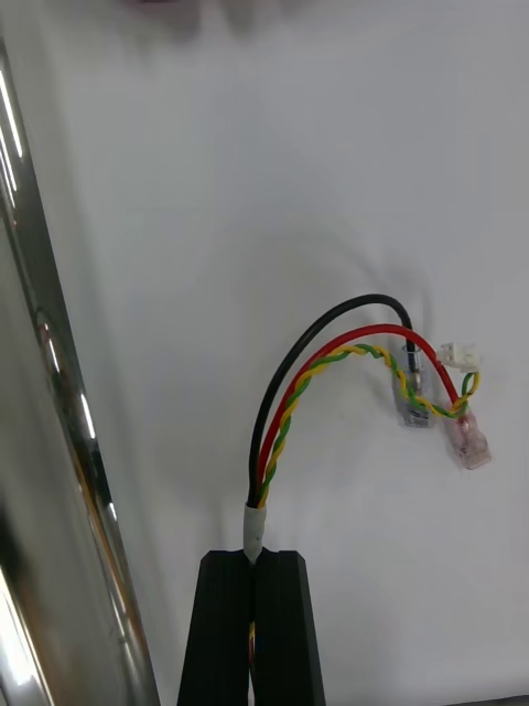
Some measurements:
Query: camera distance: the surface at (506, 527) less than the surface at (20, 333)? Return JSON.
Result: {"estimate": false}
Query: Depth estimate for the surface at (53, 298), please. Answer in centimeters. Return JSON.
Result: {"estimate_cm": 10.3}
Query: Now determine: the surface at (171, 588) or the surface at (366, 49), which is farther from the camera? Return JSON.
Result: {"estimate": "surface at (171, 588)"}
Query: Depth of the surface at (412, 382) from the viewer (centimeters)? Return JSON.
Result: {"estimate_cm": 11.2}
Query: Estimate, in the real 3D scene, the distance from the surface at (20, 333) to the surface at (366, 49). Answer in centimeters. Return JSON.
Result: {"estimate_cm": 9.8}
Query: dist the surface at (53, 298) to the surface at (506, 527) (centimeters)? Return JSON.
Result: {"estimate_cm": 13.8}
